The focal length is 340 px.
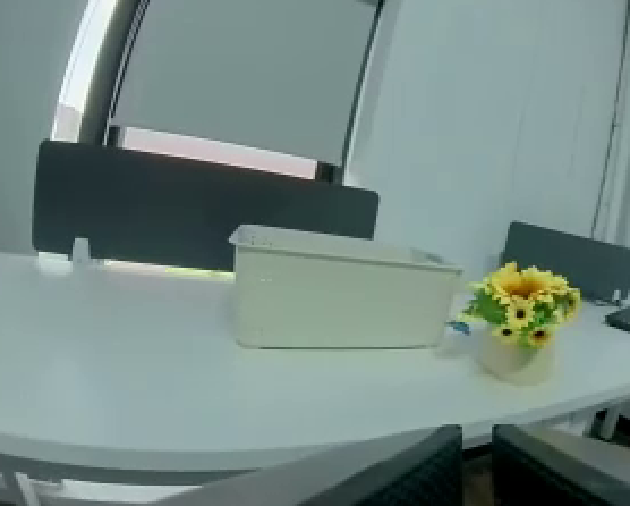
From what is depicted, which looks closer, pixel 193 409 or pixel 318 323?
pixel 193 409

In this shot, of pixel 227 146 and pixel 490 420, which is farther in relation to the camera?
pixel 227 146

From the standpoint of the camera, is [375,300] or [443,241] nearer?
[375,300]

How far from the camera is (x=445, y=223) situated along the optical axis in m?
0.990

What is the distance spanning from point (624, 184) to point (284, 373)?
4.823 ft

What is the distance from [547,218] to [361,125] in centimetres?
75.7

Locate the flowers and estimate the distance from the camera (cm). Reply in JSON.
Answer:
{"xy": [520, 302], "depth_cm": 37.6}

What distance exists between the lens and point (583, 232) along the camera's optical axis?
1.110m

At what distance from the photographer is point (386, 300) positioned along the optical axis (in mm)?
498

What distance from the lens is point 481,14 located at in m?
0.884

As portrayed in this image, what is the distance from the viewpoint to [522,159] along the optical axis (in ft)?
3.278

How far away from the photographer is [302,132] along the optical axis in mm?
1068

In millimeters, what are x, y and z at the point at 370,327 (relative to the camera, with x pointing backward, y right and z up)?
(-504, 77, -111)

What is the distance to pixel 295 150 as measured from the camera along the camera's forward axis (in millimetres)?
1074

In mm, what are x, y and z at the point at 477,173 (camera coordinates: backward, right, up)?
(-980, 488, 260)

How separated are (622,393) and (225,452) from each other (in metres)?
0.563

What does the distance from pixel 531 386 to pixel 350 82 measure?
1.011 meters

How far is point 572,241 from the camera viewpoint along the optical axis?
93.6 centimetres
